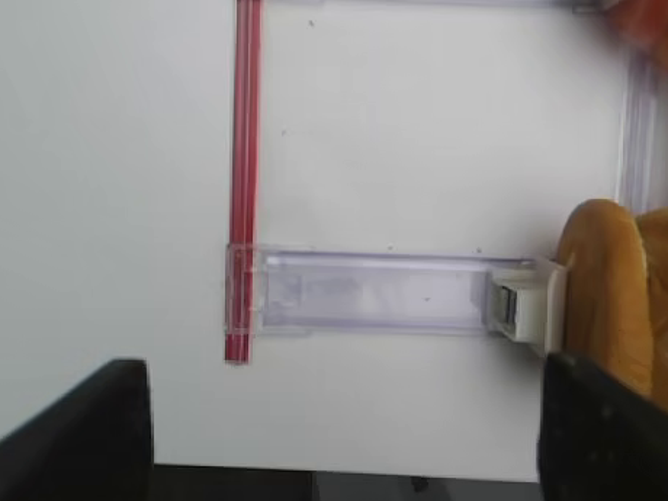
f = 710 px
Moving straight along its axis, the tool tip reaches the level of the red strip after 19.1 centimeters.
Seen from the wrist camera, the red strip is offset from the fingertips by 4.1 centimeters left.
